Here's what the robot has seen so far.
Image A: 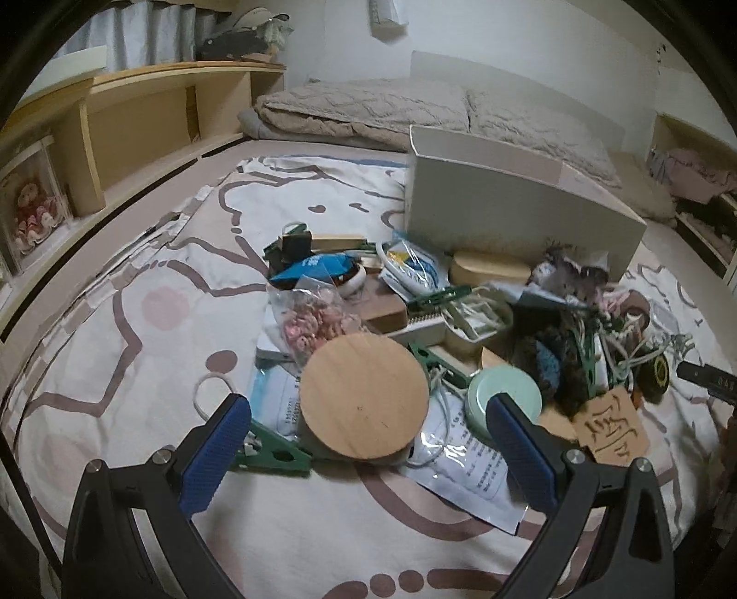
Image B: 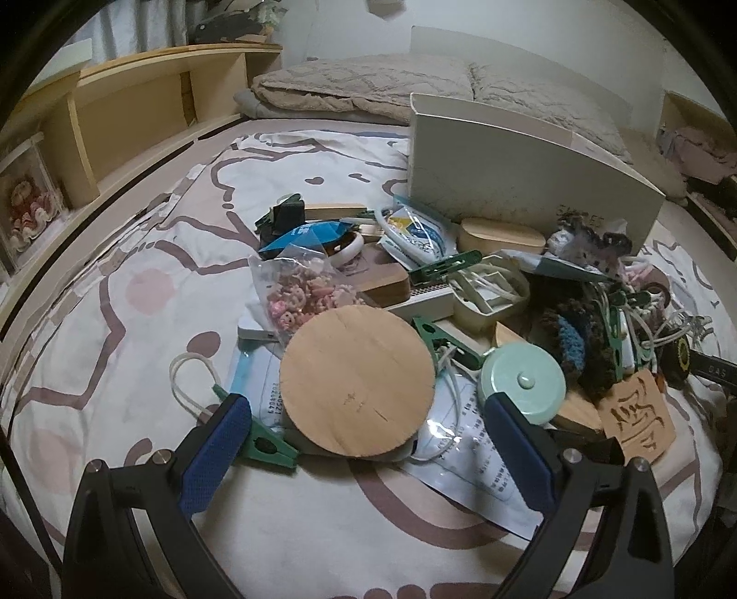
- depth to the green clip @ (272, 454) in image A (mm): 121
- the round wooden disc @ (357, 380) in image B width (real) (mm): 65
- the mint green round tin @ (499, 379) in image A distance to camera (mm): 156
